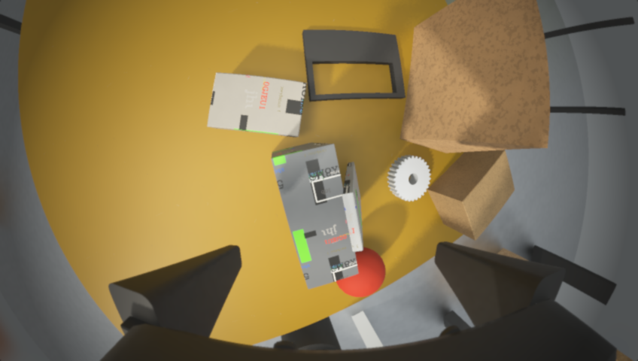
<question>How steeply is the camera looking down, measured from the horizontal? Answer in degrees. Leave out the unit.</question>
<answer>75</answer>
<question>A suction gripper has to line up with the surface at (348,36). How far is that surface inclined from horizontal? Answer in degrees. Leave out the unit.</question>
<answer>0</answer>
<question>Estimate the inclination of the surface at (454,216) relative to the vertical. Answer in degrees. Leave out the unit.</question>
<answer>0</answer>
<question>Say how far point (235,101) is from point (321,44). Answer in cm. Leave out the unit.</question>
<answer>10.6</answer>
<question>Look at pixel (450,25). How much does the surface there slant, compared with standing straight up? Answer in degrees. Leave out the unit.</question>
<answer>0</answer>
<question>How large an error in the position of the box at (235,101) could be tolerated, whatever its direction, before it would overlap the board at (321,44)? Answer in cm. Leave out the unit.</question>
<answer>0.7</answer>
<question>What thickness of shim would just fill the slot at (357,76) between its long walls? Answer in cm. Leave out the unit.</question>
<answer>3.5</answer>
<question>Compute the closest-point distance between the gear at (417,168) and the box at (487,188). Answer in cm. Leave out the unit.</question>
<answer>1.2</answer>
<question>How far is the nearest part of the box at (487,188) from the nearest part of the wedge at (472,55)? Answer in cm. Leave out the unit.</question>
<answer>2.0</answer>
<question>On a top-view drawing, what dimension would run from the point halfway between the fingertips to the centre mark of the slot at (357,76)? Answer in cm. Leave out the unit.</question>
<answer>13.7</answer>
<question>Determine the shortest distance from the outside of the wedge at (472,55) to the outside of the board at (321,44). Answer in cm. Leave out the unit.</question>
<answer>0.7</answer>
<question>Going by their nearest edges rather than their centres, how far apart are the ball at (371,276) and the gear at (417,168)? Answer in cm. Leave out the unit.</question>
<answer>6.5</answer>
